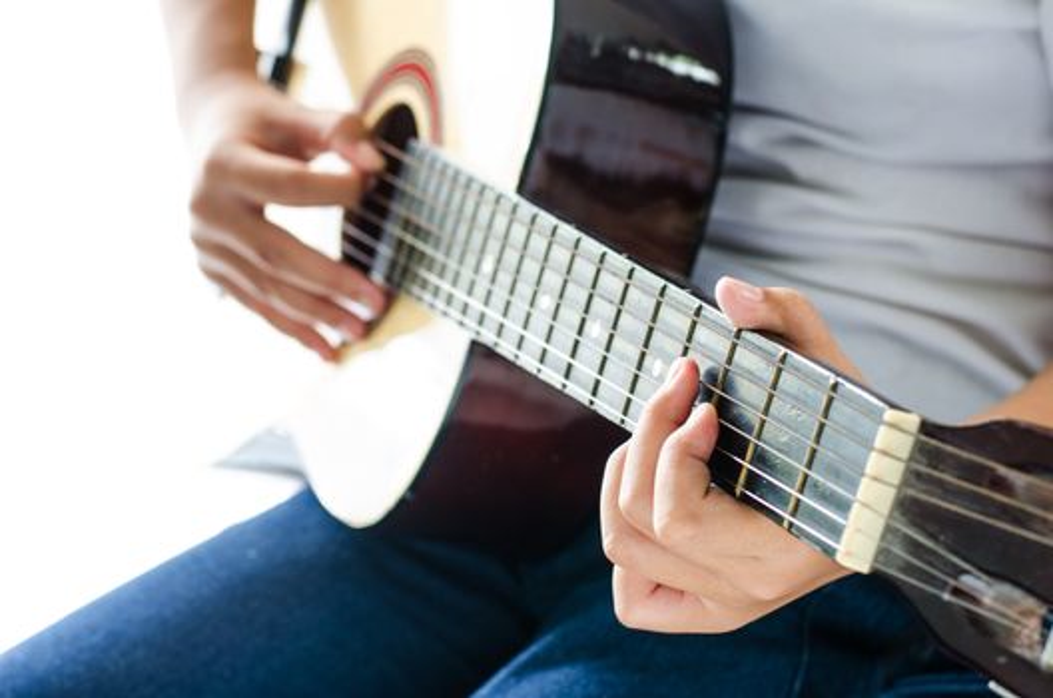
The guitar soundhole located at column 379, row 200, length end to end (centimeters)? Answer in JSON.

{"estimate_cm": 10.3}

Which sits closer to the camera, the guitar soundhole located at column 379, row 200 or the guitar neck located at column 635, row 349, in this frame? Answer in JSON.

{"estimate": "guitar neck"}

